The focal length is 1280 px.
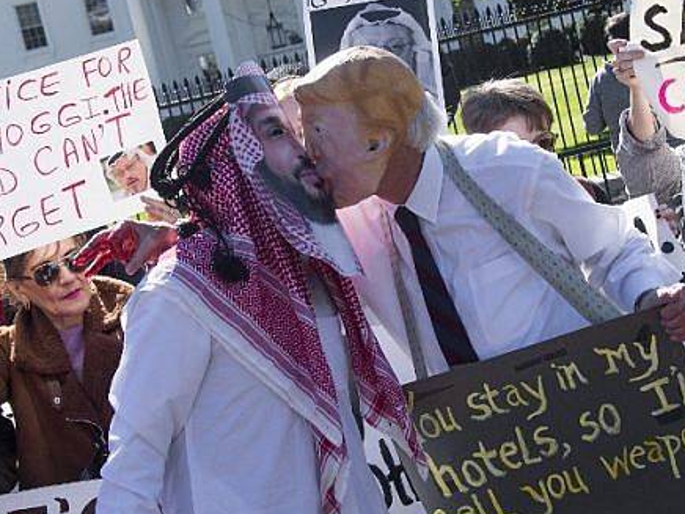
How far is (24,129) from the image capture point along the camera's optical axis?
4407 mm

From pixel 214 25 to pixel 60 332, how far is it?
44329 millimetres

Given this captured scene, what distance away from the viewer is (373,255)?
295cm

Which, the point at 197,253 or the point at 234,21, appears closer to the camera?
the point at 197,253

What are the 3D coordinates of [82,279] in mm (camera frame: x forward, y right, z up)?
(3865, -776, -65)

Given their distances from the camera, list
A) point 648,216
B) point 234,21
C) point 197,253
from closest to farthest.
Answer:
point 197,253
point 648,216
point 234,21

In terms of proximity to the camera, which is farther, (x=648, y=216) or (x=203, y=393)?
(x=648, y=216)

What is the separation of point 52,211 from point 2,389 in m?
0.76

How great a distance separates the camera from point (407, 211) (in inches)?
113

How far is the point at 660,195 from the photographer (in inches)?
159

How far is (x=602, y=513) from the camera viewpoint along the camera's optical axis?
2922 millimetres

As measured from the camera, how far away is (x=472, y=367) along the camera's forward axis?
282 centimetres

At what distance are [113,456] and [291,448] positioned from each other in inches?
13.8

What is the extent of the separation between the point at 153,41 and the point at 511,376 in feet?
160

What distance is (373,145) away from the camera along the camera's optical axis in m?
2.69

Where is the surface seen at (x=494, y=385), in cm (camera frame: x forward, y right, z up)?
(285, 34, -29)

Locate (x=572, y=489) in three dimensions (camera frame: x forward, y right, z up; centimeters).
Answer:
(293, 53, -53)

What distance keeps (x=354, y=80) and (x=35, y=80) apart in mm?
2087

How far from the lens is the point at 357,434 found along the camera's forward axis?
8.96ft

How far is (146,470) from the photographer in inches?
98.3

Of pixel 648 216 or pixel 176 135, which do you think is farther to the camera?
pixel 648 216

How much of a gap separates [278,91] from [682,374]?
1118mm

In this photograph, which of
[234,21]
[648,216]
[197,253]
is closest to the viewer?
[197,253]
